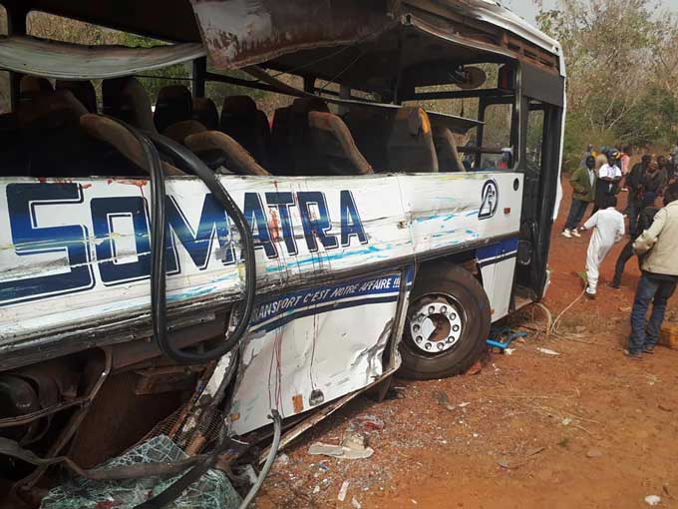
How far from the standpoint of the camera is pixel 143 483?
2.27 m

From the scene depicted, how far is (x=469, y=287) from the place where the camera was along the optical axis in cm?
423

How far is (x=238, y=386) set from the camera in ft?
8.57

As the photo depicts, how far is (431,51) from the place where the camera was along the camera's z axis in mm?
4855

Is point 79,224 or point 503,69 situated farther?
point 503,69

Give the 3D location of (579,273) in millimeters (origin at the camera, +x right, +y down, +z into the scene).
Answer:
(3643, 294, 8383)

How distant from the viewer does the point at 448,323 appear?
14.1 ft

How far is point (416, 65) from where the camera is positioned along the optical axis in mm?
5336

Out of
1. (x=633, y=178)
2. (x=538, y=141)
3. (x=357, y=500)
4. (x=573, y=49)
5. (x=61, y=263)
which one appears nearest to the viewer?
(x=61, y=263)

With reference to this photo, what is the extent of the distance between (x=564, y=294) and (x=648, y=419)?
383cm

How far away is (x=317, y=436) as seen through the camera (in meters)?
3.37

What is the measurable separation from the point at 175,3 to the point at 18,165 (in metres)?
1.96

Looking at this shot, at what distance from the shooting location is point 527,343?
5359mm

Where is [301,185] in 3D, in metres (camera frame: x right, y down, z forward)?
(-0.19, -0.36, 2.85)

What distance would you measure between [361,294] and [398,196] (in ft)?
2.21

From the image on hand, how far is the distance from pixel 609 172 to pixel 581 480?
8940mm

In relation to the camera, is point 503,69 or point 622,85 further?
point 622,85

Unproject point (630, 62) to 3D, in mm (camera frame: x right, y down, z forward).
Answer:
(12188, -8021, 23156)

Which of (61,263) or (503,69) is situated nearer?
(61,263)

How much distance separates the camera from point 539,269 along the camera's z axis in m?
5.47

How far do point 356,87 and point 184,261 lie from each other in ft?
13.3

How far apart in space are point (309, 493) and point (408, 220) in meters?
1.70

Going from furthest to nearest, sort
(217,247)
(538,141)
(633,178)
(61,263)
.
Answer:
(633,178) > (538,141) > (217,247) > (61,263)
